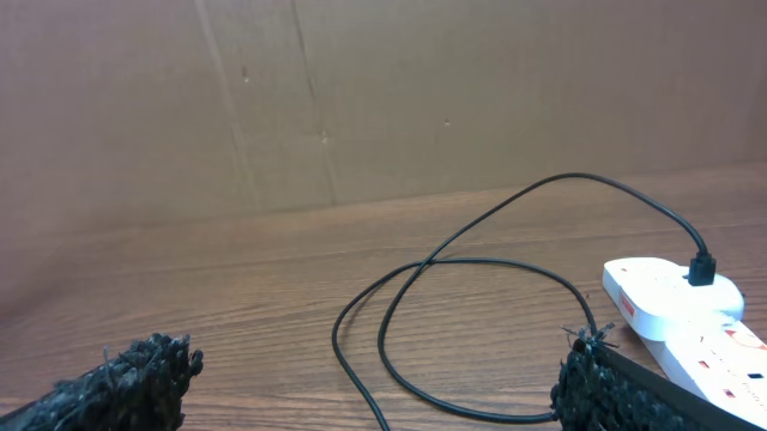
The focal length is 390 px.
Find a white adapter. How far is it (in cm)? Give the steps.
Pixel: (683, 316)
Opposite edges: (660, 364), (743, 303)
Apparent span = √((743 − 660)² + (364 − 303)²) = 103 px
Real span ≈ 6.6 cm
Distance from the camera = focal length × real span / apparent span = 390 × 6.6 / 103 = 25.0 cm
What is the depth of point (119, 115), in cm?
63.8
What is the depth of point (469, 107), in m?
0.570
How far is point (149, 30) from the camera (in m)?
0.577
